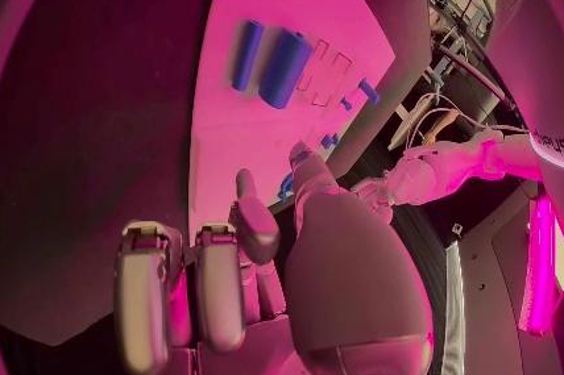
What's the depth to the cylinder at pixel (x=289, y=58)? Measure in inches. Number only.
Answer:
5.3
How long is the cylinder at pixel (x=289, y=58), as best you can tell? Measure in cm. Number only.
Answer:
6.0
